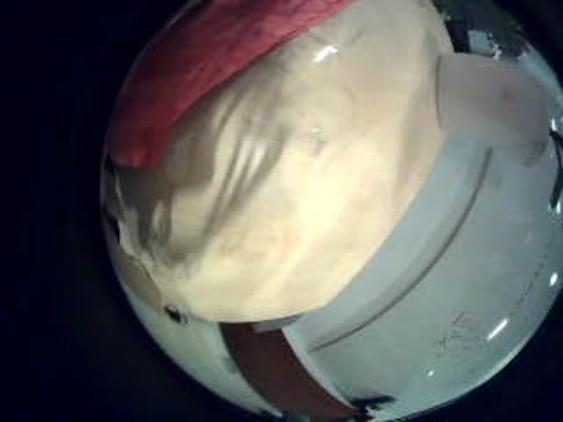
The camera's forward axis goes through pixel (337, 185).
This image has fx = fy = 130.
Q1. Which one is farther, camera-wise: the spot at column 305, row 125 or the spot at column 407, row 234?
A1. the spot at column 407, row 234

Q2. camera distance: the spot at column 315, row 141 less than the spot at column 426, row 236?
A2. yep

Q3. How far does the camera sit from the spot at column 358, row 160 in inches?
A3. 4.8 inches

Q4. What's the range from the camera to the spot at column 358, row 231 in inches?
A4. 7.3 inches

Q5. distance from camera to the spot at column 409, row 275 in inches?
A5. 21.4 inches

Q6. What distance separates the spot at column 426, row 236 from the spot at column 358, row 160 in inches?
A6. 26.2 inches

